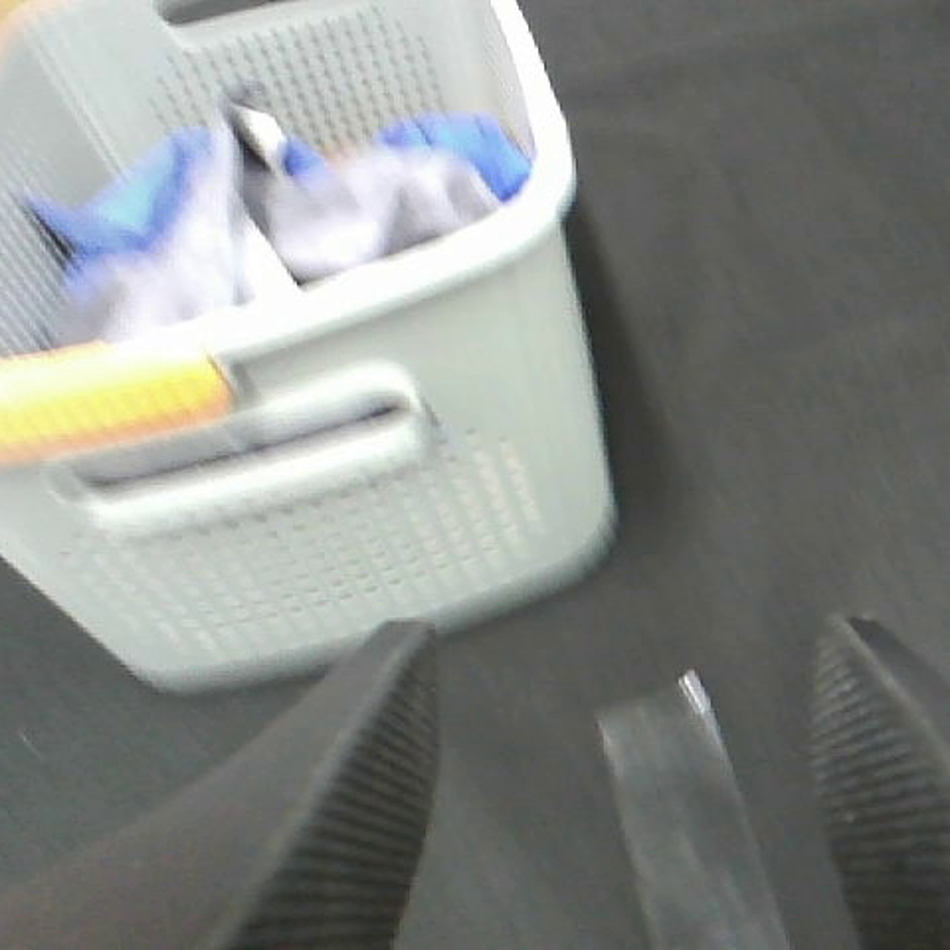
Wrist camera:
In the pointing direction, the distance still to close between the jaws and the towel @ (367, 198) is 39.9 centimetres.
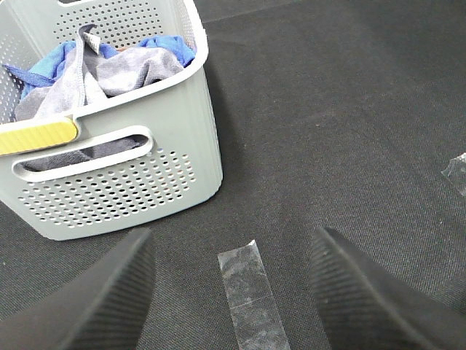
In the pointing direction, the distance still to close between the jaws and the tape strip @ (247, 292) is 19.2 centimetres.
